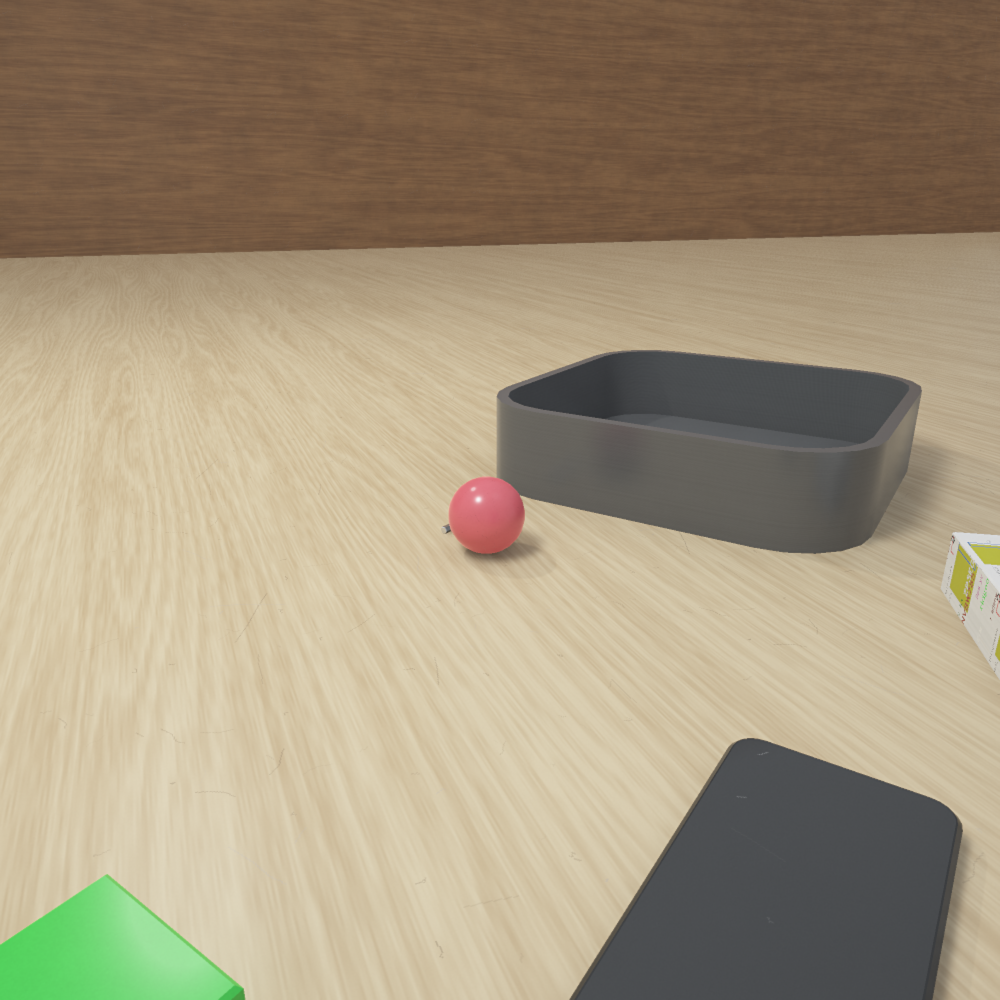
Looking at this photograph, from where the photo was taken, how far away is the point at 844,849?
0.733 feet

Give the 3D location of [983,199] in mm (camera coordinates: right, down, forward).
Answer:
(2216, -1377, 3748)

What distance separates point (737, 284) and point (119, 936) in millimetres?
1692

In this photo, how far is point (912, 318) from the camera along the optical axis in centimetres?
121.9

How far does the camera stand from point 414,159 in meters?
2.70

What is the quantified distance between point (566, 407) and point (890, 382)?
227 millimetres

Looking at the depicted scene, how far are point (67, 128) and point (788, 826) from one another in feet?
8.86

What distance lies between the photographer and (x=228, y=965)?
199 mm

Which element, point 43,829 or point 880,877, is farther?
point 43,829

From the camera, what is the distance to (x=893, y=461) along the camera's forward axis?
0.47 metres

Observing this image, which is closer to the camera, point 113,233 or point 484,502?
point 484,502

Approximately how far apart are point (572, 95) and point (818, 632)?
2891 millimetres

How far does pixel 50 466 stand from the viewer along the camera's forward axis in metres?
0.56

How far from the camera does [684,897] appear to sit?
208 millimetres

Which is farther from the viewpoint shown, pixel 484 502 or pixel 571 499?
pixel 571 499

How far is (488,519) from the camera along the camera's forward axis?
1.324 feet

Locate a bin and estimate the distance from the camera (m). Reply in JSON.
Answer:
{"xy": [707, 467], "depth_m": 0.434}

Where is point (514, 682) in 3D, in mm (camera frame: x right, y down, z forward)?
(6, 70, 314)
